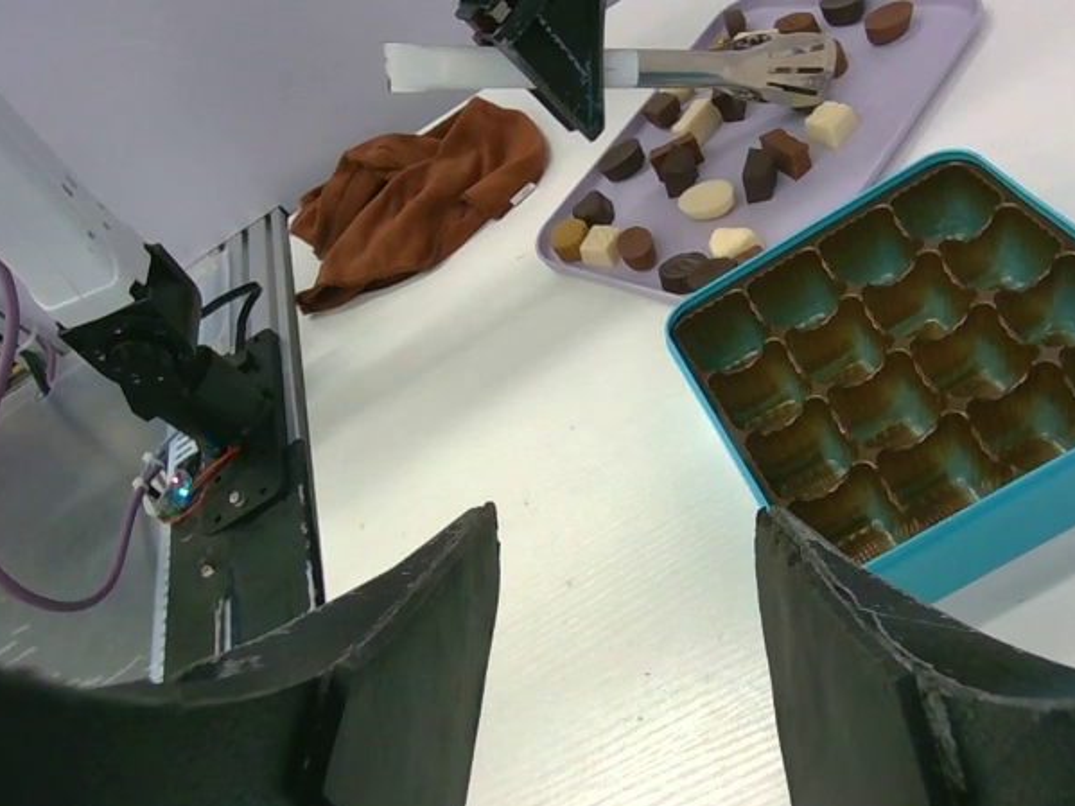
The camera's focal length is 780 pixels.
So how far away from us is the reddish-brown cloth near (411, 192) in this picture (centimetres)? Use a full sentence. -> The estimated depth of the reddish-brown cloth near (411, 192) from the camera is 64.9 centimetres.
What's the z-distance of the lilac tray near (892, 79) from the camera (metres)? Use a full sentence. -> Looking through the camera, the lilac tray near (892, 79) is about 0.525 metres away.
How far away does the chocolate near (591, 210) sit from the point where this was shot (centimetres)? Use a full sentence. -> The range from the camera to the chocolate near (591, 210) is 55.7 centimetres.
